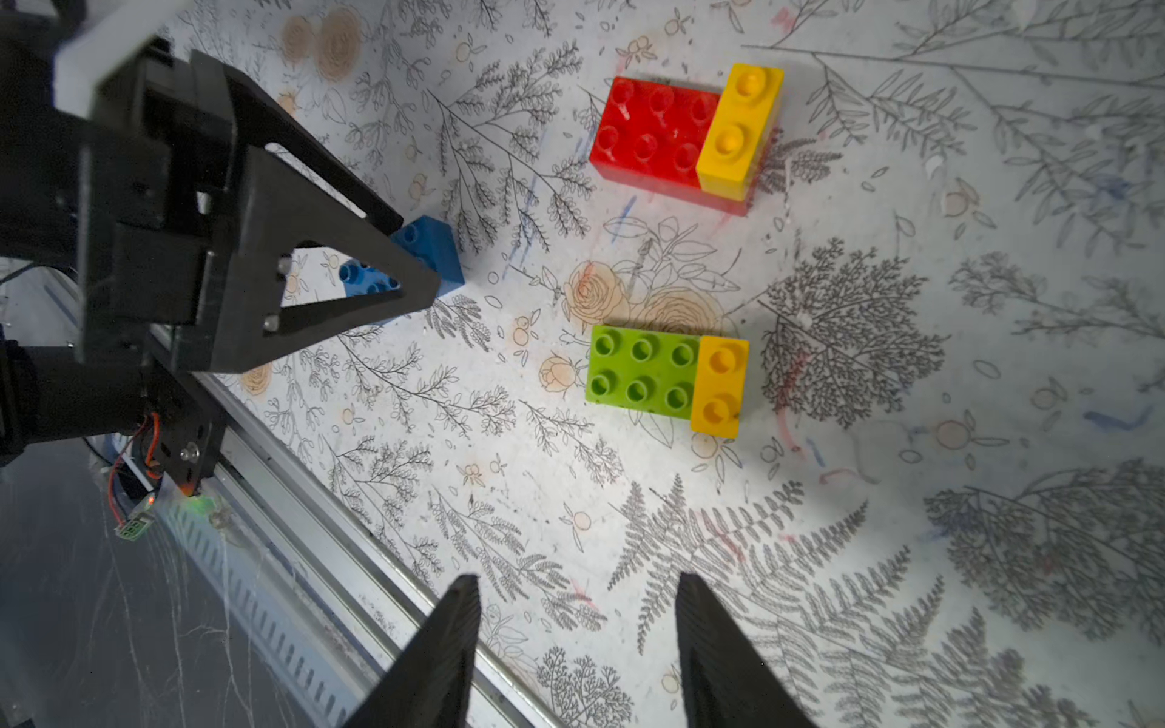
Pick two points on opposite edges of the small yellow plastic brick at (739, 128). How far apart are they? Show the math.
Real size ≈ 1.8 cm
Opposite edges: (713, 119), (767, 139)
Size in pixels = √((767 - 713)² + (139 - 119)²) = 58 px
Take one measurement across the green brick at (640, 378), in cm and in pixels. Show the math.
Real size ≈ 3.0 cm
Opposite edges: (637, 409), (646, 331)
Size in pixels = √((646 - 637)² + (409 - 331)²) = 79 px
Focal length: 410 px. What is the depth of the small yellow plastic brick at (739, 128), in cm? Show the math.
Distance from the camera = focal length · real size / size in pixels = 410 · 1.8 / 58 = 12.7 cm
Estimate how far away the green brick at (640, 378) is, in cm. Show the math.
Distance from the camera = focal length · real size / size in pixels = 410 · 3.0 / 79 = 15.6 cm
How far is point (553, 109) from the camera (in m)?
0.19
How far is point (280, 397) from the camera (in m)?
0.28
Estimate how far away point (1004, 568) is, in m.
0.13
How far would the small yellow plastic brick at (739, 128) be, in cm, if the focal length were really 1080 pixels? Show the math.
Distance from the camera = focal length · real size / size in pixels = 1080 · 1.8 / 58 = 33.5 cm
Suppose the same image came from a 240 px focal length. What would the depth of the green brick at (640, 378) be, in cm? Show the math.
Distance from the camera = focal length · real size / size in pixels = 240 · 3.0 / 79 = 9.1 cm
